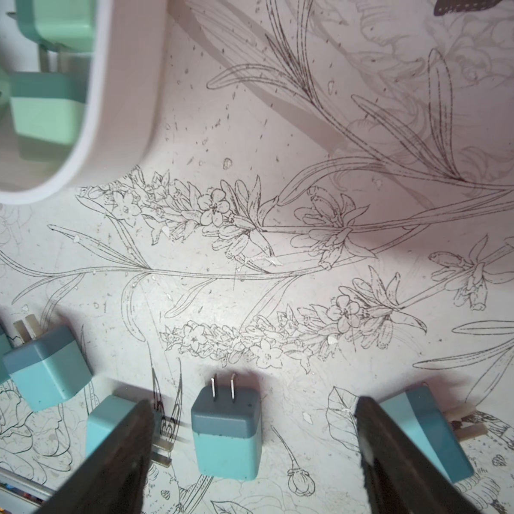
Query: Left or right of the claw is the teal-blue plug at x=49, y=372?
Result: left
Query: how far left-right is the teal plug at x=225, y=413 relative to the hand
Measure in mm. Roughly is fine.
Result: left 19 mm
Query: Quick check: fingertips to the teal plug at x=225, y=413, along the approach axis, how far, in mm? Roughly is fine.
Result: around 56 mm
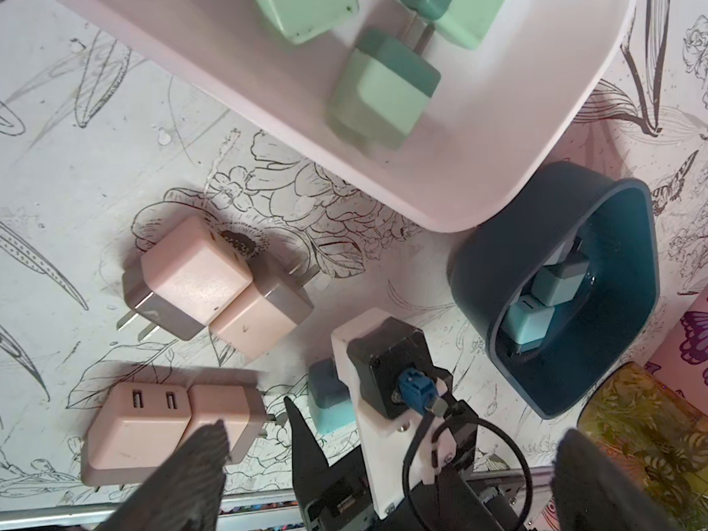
Query: Left or right of the claw is the plug at x=191, y=273?
Result: left
Query: Quick check: fingertips to the plug at x=191, y=273, along the approach axis, how far, in mm? Roughly is fine.
Result: around 104 mm
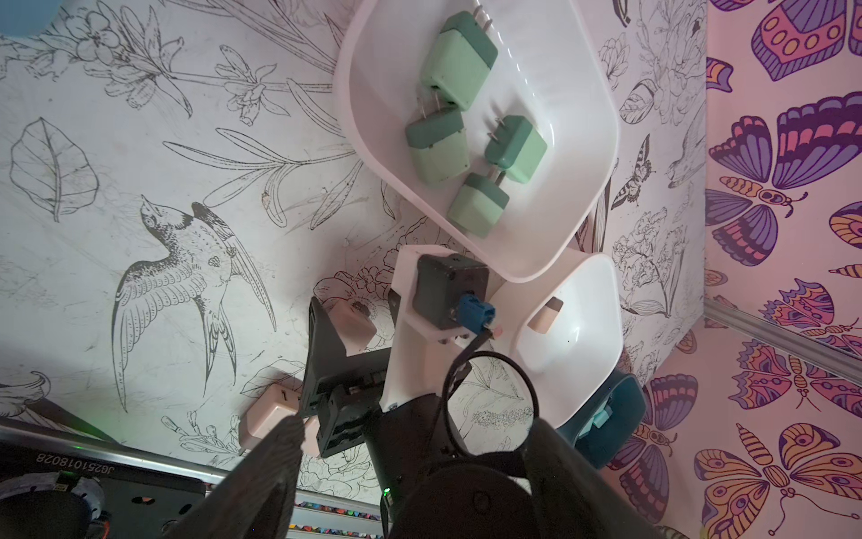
Query: Left or right of the claw is the teal box at x=435, y=135?
Result: right
Query: Quick check: fingertips to the teal box at x=435, y=135, along the approach axis, how far, in mm? Roughly is fine.
Result: around 183 mm
